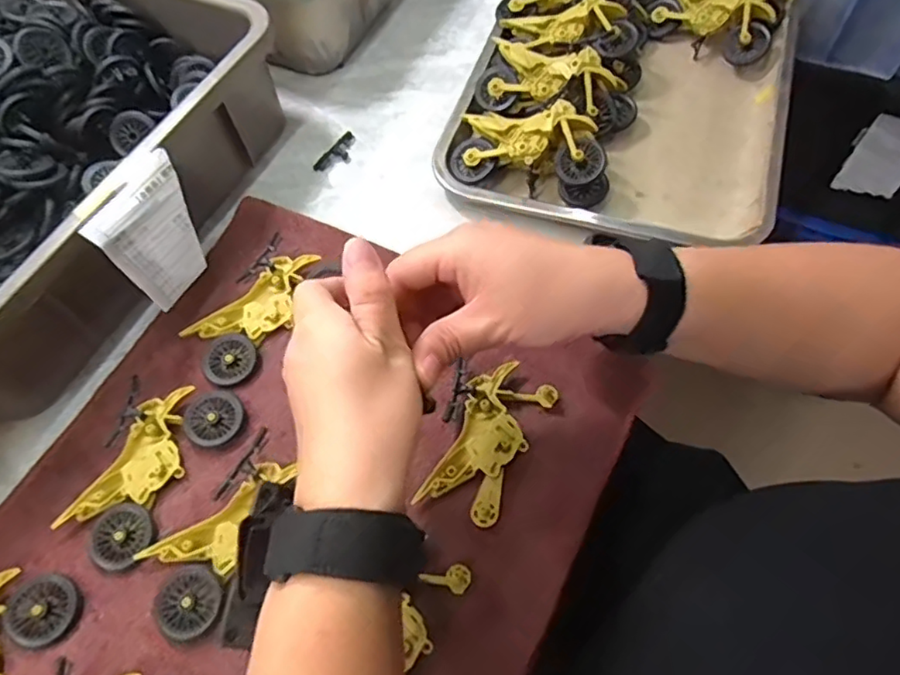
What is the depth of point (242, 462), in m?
0.364
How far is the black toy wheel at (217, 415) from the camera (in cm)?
39.5
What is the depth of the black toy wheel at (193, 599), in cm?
33.9
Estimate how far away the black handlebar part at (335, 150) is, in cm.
52.1
